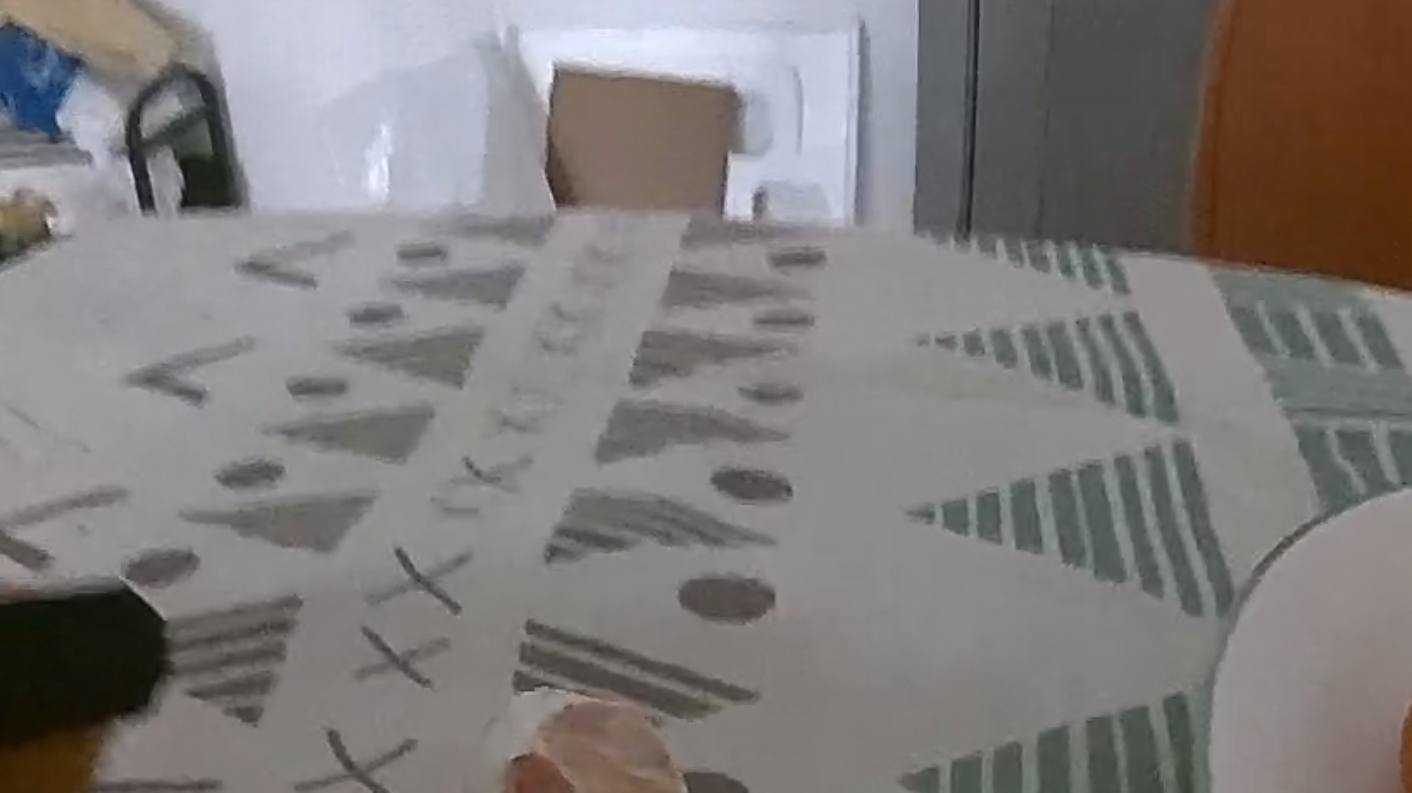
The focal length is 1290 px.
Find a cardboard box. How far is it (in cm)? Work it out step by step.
Pixel: (643, 133)
Opposite edges: (548, 133), (732, 152)
Size in the image = √((732 - 548)² + (152 - 133)²) = 185 px
True size ≈ 24.0 cm
Depth = focal length · true size / size in the image = 1290 · 24.0 / 185 = 167.4 cm
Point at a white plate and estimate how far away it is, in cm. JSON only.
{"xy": [1399, 585], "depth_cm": 20.4}
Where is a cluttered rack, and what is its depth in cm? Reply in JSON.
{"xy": [19, 114], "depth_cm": 163.3}
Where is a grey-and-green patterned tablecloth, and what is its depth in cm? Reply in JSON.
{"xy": [709, 430], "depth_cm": 31.8}
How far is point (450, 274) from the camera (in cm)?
41.5
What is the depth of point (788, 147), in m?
1.571
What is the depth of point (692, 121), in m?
1.562
